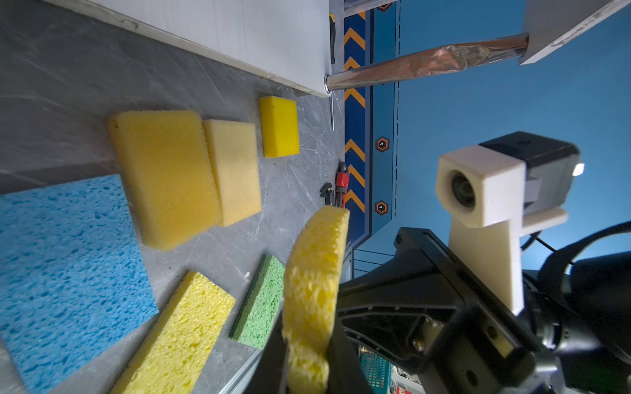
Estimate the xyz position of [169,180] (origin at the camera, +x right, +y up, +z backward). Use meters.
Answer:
(-0.121, 0.010, -0.195)

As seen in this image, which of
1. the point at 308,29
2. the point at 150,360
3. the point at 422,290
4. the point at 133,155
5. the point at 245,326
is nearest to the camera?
the point at 422,290

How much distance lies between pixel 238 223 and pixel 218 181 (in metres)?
0.079

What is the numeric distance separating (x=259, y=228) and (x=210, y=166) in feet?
0.445

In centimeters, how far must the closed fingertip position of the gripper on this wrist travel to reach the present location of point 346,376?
3.6

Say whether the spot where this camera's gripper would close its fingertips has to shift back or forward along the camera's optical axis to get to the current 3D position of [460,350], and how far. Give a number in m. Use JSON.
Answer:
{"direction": "forward", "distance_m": 0.033}

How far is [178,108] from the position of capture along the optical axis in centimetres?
22.6

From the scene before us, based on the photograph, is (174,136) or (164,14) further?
(174,136)

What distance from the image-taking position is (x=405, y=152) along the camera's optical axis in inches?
27.44

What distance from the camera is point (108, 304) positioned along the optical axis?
169 mm

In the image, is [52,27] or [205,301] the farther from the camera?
[205,301]

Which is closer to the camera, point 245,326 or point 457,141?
point 245,326

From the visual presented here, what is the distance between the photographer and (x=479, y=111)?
0.597m

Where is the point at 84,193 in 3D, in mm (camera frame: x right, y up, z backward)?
(-155, 0, -154)

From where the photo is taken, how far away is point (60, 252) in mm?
144

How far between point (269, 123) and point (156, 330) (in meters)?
0.266

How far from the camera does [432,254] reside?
0.152 m

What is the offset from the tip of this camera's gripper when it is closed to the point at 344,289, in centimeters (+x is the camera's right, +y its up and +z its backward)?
(2.4, -0.6, -4.5)

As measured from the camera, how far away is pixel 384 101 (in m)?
0.703

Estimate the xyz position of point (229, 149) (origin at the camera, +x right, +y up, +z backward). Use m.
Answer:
(-0.091, 0.048, -0.261)

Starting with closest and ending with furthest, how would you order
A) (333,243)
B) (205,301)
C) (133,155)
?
(333,243), (133,155), (205,301)

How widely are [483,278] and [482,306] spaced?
0.73 inches

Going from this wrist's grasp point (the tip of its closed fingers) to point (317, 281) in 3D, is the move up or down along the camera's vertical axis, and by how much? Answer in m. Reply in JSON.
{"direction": "up", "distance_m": 0.026}

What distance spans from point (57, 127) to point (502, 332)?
296mm

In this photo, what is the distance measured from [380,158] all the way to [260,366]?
0.732 m

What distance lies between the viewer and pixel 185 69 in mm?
231

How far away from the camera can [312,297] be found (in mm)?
68
